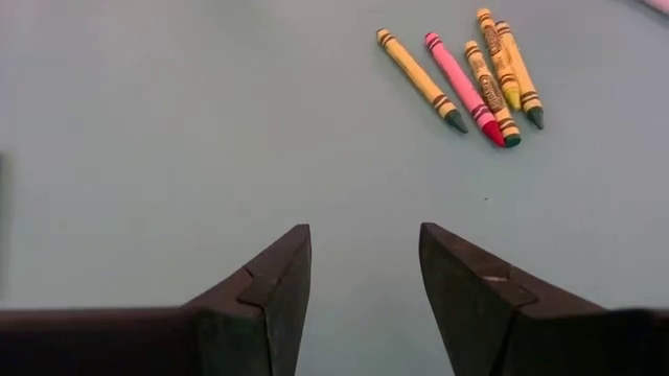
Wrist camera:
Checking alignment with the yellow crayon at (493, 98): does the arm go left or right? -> Right
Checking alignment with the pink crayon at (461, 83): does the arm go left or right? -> Right
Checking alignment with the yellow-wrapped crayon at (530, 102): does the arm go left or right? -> Right
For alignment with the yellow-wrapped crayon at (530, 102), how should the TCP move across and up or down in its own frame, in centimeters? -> Right by 9.8 cm and up by 3.3 cm
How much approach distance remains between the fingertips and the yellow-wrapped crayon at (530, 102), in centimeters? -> 9.5 cm
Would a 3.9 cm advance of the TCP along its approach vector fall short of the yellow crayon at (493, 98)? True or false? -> True
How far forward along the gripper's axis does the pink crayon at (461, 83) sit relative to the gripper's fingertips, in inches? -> 4.2 in
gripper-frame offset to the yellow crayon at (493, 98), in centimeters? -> Right by 7.9 cm, up by 3.5 cm and forward by 9.7 cm
